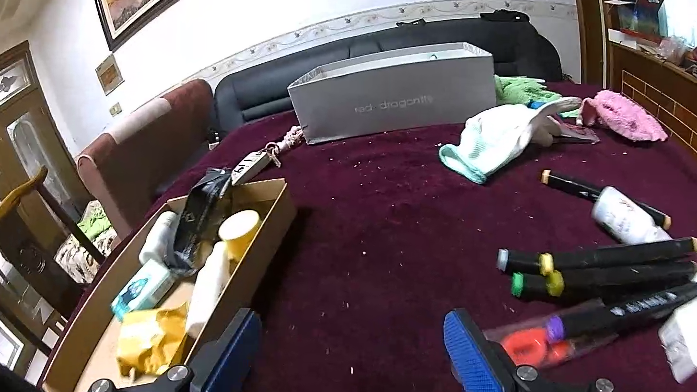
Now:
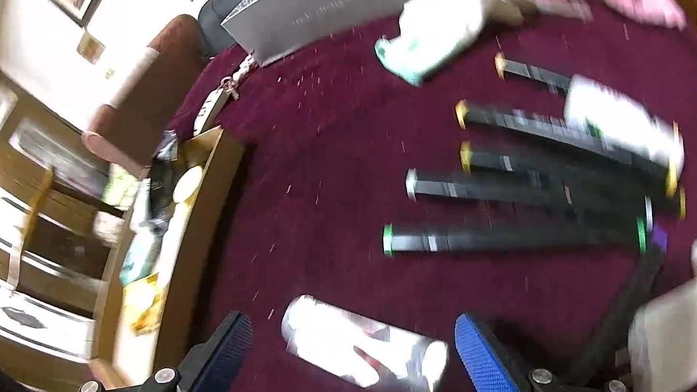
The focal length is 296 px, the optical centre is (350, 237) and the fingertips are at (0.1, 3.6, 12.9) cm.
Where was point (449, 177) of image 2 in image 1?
[537, 254]
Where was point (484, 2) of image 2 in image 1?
[532, 123]
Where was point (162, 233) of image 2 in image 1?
[182, 270]
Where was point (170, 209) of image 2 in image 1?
[199, 247]
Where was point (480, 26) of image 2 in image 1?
[525, 142]
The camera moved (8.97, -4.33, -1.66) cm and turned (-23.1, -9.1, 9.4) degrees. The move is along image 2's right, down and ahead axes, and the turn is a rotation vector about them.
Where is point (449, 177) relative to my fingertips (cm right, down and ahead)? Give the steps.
In image 1: (537, 254)
Lens distortion: too large to triangulate
Depth ~ 15.5 cm
Right of the camera ~ 5.4 cm
Down from the camera ~ -3.3 cm
From the fingertips = (right, down, depth) - fingertips = (5.4, -3.3, 15.5) - (0.1, 3.6, 12.9) = (5.3, -6.9, 2.6) cm
Is that point where the fingertips would close? no
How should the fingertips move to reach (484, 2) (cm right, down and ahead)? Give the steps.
In image 1: (532, 123)
Lens distortion: too large to triangulate
Depth ~ 16.6 cm
Right of the camera ~ 10.9 cm
Down from the camera ~ -19.3 cm
From the fingertips = (right, down, depth) - fingertips = (10.9, -19.3, 16.6) - (0.1, 3.6, 12.9) = (10.8, -22.9, 3.7) cm
Is that point where the fingertips would close? no
